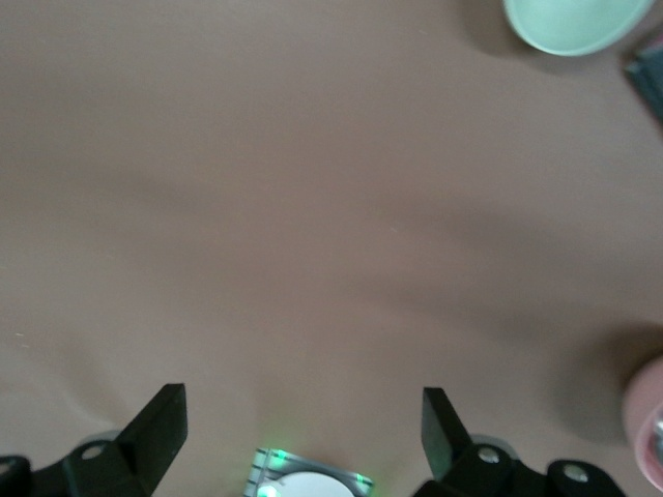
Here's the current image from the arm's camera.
Q1. Is the distance from the camera to point (547, 369) greater than the distance to point (319, 49)?
A1. yes

Q2. Is point (291, 147) farther from the camera than point (307, 463), or is it the other way around?
A2. Point (307, 463), I'd say.

Q3. How far is point (232, 377) from where the picture was taken? A rough figure will do.
A3. It's 59 cm away.

